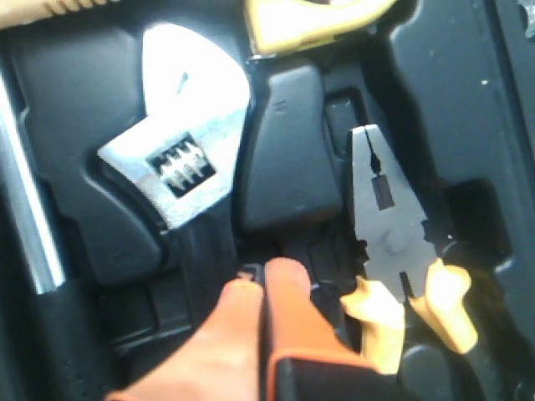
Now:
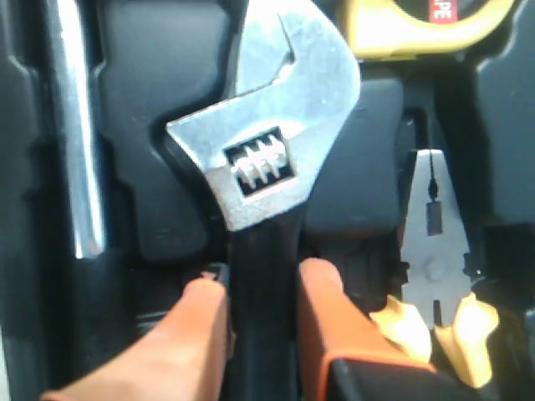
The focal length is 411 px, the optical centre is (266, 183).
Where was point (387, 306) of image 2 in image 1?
[357, 286]
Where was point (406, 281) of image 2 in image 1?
[367, 258]
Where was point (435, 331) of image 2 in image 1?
[409, 303]
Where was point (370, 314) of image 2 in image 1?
[341, 298]
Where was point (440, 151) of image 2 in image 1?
[376, 126]
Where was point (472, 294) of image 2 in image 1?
[439, 260]
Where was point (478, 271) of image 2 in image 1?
[449, 236]
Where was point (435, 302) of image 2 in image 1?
[402, 274]
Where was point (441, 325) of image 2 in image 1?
[413, 296]
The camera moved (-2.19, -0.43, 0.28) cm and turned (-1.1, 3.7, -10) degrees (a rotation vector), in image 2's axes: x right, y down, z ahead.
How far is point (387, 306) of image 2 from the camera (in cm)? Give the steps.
In image 1: (357, 286)
Lens distortion: small
With the camera's turn undone = (357, 286) rotated by (1.1, -3.7, 10) degrees = (311, 288)
Disparity in x = 311 − 387 = -76 px
Pixels from centre = 311 − 266 = 45 px
Depth = (focal length × move right − pixels from centre × move ahead) ÷ disparity = (411 × (-2.19) − 45 × 0.28) ÷ (-76) = (-900.09 − 12.6) ÷ (-76) = -912.69 ÷ (-76) = 12.0 cm
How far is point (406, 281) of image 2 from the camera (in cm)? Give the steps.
In image 1: (367, 258)
Lens distortion: small
With the camera's turn undone = (367, 258) rotated by (1.1, -3.7, 10) degrees = (326, 263)
Disparity in x = 326 − 406 = -80 px
Pixels from centre = 326 − 266 = 60 px
Depth = (focal length × move right − pixels from centre × move ahead) ÷ disparity = (411 × (-2.19) − 60 × 0.28) ÷ (-80) = (-900.09 − 16.8) ÷ (-80) = -916.89 ÷ (-80) = 11.5 cm
